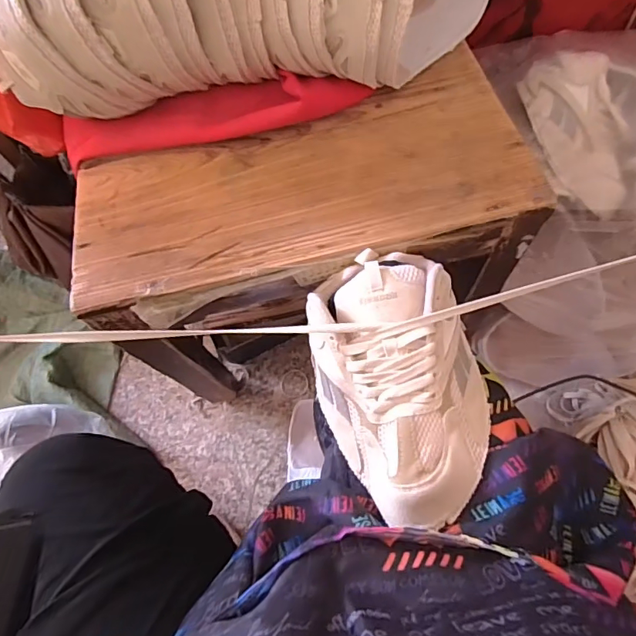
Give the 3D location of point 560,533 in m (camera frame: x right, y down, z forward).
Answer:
(0.188, 0.166, 0.370)

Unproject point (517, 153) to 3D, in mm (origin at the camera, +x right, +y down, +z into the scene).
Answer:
(182, -151, 423)

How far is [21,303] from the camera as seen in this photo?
3.030ft

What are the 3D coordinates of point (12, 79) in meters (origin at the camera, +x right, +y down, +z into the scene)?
(-0.263, -0.206, 0.410)

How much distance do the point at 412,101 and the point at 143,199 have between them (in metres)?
0.274

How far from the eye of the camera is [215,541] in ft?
1.579

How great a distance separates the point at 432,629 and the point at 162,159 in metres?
0.428

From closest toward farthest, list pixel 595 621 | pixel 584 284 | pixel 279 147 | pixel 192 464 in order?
pixel 595 621 → pixel 279 147 → pixel 584 284 → pixel 192 464

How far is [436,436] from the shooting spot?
35.7 centimetres

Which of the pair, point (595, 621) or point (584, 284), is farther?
point (584, 284)

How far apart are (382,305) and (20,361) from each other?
79.3 cm

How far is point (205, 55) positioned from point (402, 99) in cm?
18.8

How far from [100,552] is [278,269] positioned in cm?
27.9

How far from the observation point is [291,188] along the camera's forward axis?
43.5 cm

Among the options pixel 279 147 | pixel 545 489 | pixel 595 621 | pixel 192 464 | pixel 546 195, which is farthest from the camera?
pixel 192 464

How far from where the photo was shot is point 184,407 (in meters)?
0.842

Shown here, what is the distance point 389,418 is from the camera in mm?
368

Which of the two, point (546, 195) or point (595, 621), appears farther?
point (546, 195)

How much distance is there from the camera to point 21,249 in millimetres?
827

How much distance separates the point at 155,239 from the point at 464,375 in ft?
0.968

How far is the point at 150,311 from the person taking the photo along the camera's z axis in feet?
1.369

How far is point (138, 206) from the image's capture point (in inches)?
17.39
